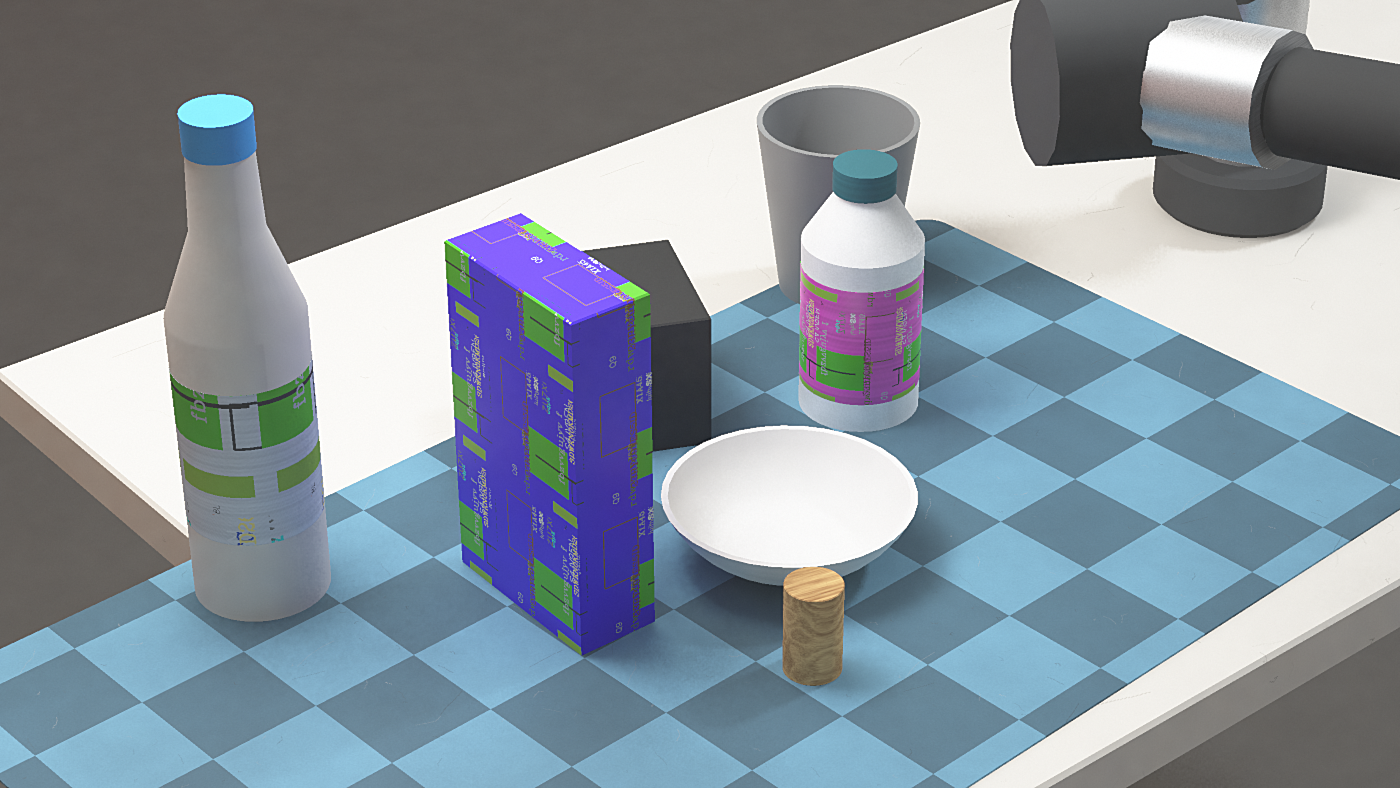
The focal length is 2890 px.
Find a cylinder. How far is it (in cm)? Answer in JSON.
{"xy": [813, 625], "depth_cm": 119.8}
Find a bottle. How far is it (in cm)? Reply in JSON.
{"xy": [861, 300], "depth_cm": 134.7}
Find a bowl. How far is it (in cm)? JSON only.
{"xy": [788, 501], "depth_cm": 132.5}
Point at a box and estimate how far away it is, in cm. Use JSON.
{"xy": [553, 429], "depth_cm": 118.6}
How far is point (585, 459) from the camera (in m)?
1.184
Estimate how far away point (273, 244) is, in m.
1.191
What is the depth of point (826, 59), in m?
3.627
